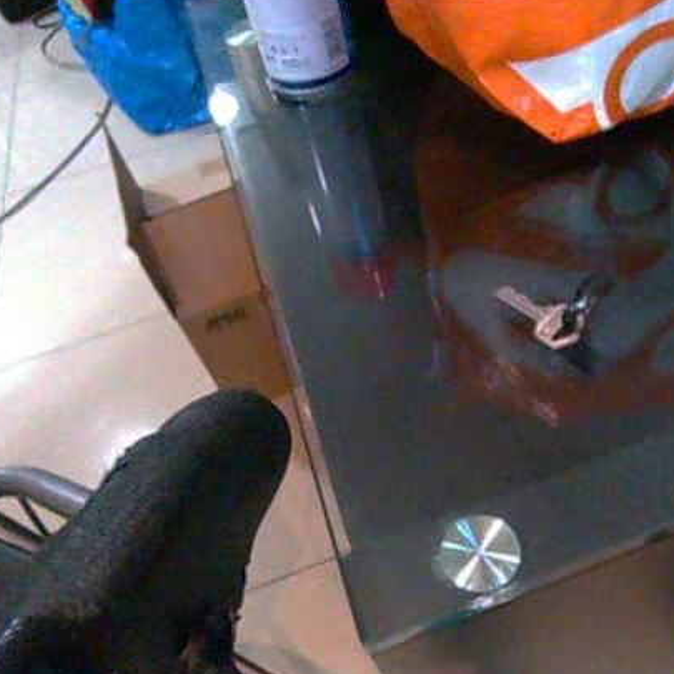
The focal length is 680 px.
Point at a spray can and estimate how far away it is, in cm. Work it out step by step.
Pixel: (295, 10)
Opposite edges: (258, 40), (345, 23)
Apparent span = sqrt((345 - 258)^2 + (40 - 23)^2) = 89 px
Physical span ≈ 5.5 cm
Depth = focal length * physical span / apparent span = 680 * 5.5 / 89 = 42.0 cm
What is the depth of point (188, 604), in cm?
7.3
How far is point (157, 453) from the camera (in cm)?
7.6
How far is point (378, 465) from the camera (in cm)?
27.3
